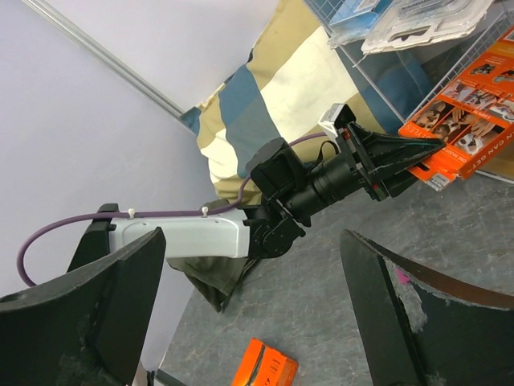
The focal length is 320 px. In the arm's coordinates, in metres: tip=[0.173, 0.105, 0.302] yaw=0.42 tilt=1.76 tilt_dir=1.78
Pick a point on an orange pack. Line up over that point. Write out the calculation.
Orange pack: at (470, 116)
Spot straight below the gripper: below the image
Offset right in the image ≈ 0.147 m
Offset up in the image ≈ 0.221 m
Image right, in the arm's axes = (cos(yaw), sin(yaw)) = (cos(0.42), sin(0.42)) = (0.913, 0.408)
Image up, in the arm's axes = (-sin(yaw), cos(yaw)) = (-0.408, 0.913)
Move = offset right × image right + offset up × image up = 0.147 × (0.913, 0.408) + 0.221 × (-0.408, 0.913) = (0.044, 0.262) m
Goal = tip + move = (0.173, 0.105) + (0.044, 0.262) = (0.217, 0.367) m
Distance to move = √(0.044² + 0.262²) = 0.266 m
Lined up before moving (within 0.02 m)? 0.266 ≥ 0.02, so no
